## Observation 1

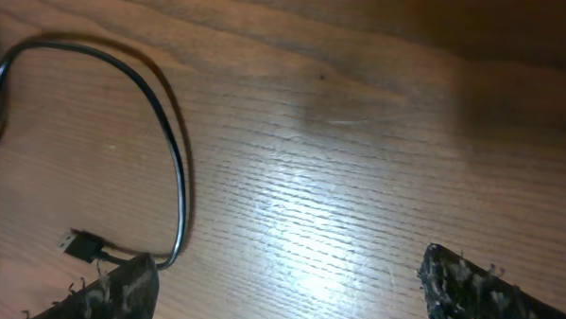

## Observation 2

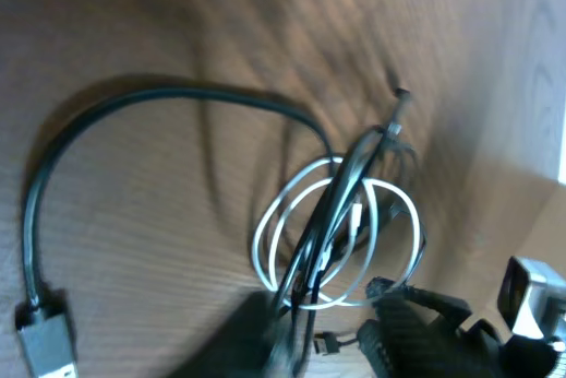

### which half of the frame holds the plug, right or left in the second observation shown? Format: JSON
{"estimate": "left"}

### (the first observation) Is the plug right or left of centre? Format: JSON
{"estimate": "left"}

